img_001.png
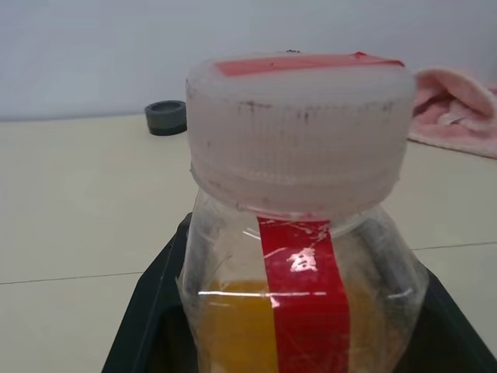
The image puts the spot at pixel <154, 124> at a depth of 45.7 cm.
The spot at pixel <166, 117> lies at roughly 45.3 cm from the camera.
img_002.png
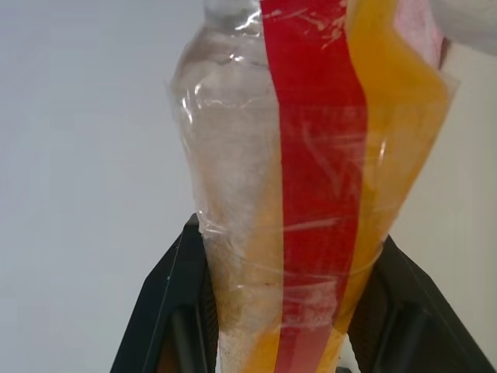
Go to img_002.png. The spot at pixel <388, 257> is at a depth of 6.7 cm.
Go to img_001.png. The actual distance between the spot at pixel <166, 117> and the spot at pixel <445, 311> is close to 44.2 cm.
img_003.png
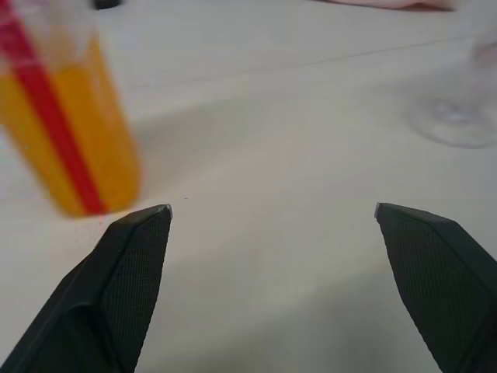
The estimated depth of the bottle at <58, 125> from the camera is 12.8 cm.
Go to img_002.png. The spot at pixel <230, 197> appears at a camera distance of 6.1 cm.
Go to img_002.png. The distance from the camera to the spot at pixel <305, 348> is 7.2 cm.
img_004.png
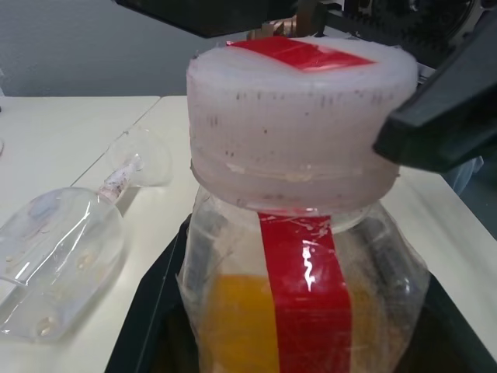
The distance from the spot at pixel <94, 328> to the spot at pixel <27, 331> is 4.0 cm.
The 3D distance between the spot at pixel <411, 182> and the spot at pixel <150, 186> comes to 27.2 cm.
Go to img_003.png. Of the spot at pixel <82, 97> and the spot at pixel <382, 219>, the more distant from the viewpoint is the spot at pixel <82, 97>.
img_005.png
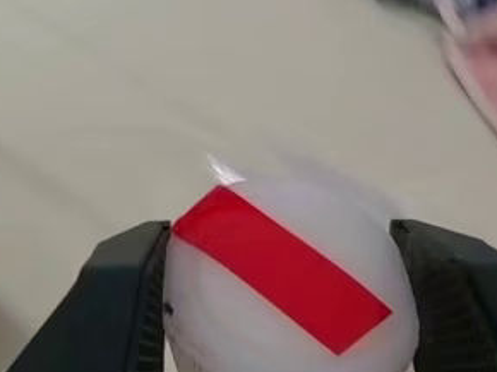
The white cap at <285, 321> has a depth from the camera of 8.2 cm.
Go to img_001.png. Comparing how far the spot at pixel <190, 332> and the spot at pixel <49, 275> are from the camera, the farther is the spot at pixel <49, 275>.
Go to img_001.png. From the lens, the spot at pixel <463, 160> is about 34.3 cm away.
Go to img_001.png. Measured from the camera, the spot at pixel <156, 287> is 6.5 cm away.
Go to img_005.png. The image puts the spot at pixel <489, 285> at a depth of 7.4 cm.
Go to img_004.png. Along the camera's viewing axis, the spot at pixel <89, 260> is 22.5 cm out.
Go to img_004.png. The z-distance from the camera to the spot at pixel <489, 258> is 22.6 cm.
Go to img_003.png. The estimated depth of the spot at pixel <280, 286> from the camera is 13.1 cm.
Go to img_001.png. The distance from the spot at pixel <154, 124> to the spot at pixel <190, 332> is 43.3 cm.
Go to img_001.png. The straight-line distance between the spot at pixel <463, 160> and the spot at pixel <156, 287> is 38.8 cm.
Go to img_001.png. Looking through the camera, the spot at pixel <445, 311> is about 6.4 cm away.
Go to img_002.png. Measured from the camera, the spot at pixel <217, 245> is 6.6 cm away.
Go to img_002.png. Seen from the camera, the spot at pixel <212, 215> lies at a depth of 6.5 cm.
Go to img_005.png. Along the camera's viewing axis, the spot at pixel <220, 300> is 8.4 cm out.
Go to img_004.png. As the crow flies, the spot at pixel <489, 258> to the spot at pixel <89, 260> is 29.9 cm.
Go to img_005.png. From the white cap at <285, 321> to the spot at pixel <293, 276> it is 0.6 cm.
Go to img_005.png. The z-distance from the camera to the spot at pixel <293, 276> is 8.5 cm.
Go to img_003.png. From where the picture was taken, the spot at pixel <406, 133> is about 21.7 cm away.
